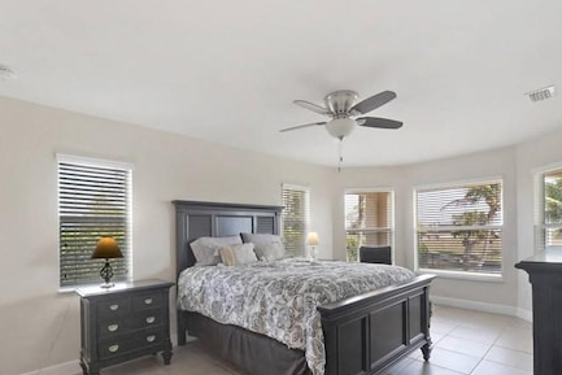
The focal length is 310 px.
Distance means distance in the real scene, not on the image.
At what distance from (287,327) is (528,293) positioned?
159 inches

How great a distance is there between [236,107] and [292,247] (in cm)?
291

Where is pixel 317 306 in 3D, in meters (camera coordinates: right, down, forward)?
(0.25, 0.83, 2.07)

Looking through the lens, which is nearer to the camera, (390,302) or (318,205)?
(390,302)

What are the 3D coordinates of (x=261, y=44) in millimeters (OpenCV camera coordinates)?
(-123, -904, 2130)

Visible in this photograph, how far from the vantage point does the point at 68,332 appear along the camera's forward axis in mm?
2907

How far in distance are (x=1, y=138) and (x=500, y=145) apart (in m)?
5.95

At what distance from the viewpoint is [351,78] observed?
254 centimetres

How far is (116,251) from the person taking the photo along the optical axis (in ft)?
9.60

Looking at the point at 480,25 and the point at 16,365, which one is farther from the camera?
the point at 16,365

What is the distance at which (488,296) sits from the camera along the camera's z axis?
4.73m

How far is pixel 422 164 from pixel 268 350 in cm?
456

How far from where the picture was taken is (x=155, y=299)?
121 inches

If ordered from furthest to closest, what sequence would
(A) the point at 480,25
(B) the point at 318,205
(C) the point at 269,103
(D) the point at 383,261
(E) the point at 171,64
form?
1. (B) the point at 318,205
2. (D) the point at 383,261
3. (C) the point at 269,103
4. (E) the point at 171,64
5. (A) the point at 480,25

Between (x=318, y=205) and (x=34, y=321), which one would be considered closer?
(x=34, y=321)

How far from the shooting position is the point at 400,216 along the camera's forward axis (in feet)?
19.2

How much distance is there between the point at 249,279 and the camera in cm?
273

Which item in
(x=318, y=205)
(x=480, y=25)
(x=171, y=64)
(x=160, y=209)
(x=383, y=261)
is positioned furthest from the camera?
(x=318, y=205)

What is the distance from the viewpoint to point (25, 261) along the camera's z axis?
2783 millimetres

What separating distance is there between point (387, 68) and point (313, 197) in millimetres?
3474

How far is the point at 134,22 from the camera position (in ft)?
6.34

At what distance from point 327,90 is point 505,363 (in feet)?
10.3

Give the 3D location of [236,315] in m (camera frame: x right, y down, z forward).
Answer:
(-0.39, 1.16, 2.67)
